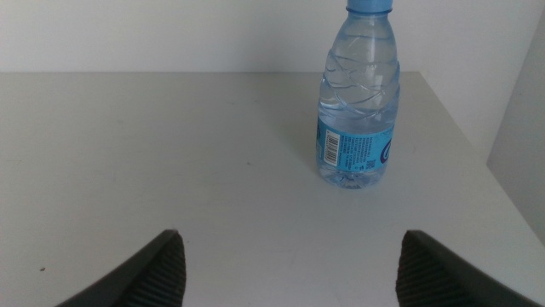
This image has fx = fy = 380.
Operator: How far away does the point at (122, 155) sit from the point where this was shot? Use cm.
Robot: 40.1 centimetres
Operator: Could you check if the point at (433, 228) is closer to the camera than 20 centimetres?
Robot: no
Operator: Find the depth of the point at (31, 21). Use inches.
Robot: 21.0 inches
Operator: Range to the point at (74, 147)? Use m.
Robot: 0.413 metres
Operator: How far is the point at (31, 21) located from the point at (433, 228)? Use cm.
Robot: 56.6 centimetres
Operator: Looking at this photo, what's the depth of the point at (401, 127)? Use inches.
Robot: 17.5 inches
